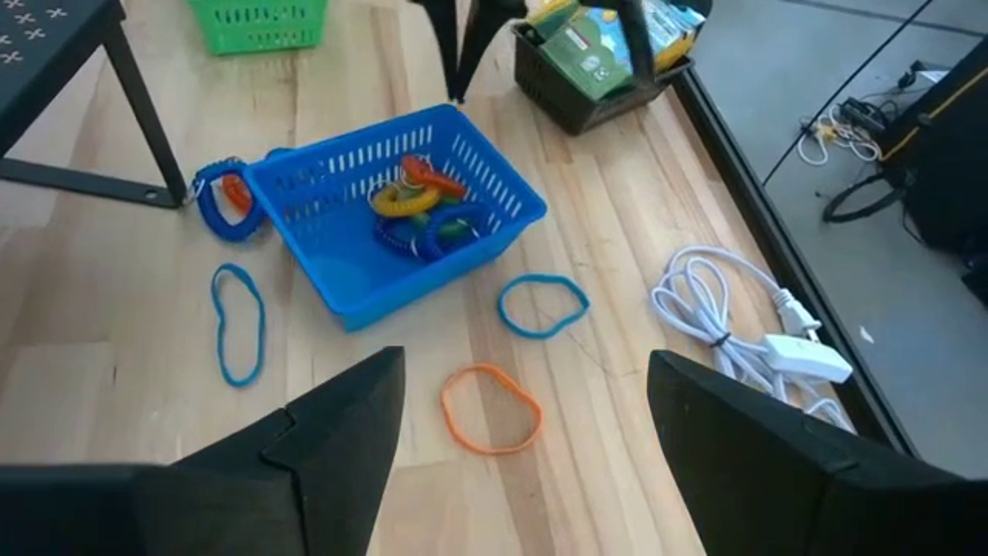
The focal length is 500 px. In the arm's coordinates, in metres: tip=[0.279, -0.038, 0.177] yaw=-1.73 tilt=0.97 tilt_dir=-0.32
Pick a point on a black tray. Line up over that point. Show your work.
Black tray: pixel (595, 62)
Where the gripper would land: (429, 514)
Gap right in the image ≈ 0.107 m
Gap up in the image ≈ 0.340 m
Image right, in the arm's axes = (cos(yaw), sin(yaw)) = (cos(-1.73), sin(-1.73)) = (-0.159, -0.987)
Image up, in the arm's axes = (-sin(yaw), cos(yaw)) = (0.987, -0.159)
Move = gap right × image right + gap up × image up = 0.107 × (-0.159, -0.987) + 0.340 × (0.987, -0.159) = (0.319, -0.160) m
Goal = tip + move = (0.279, -0.038) + (0.319, -0.160) = (0.598, -0.198) m
Distance to move = √(0.319² + (-0.160)²) = 0.357 m
Lined up before moving (within 0.02 m)? 0.357 ≥ 0.02, so no
